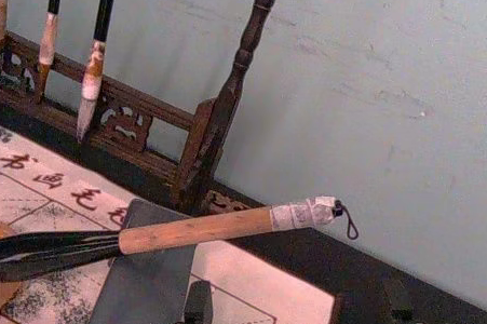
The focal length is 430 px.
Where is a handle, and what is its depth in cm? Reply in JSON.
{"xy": [312, 212], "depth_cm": 21.3}
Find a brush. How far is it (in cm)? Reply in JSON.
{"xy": [93, 69], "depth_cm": 30.6}
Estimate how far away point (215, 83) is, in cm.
43.2
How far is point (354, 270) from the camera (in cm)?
41.1
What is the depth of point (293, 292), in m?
0.349
